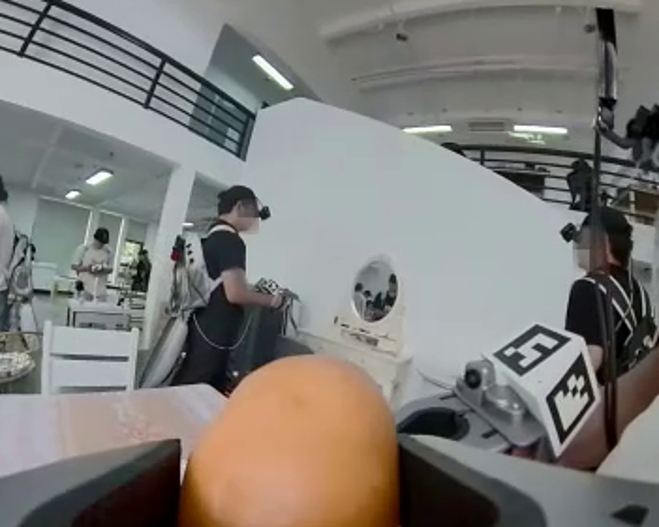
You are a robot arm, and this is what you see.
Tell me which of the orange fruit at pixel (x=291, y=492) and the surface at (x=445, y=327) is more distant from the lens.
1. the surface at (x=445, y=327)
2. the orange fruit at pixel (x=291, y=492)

1

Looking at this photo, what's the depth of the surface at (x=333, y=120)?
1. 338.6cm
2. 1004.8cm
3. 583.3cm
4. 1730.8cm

1

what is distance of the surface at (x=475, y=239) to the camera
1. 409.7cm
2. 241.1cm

2

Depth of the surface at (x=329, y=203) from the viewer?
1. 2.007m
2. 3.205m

2

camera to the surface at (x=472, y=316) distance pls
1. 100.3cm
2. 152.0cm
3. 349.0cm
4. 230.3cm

4

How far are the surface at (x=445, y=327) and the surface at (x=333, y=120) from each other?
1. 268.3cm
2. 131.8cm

1

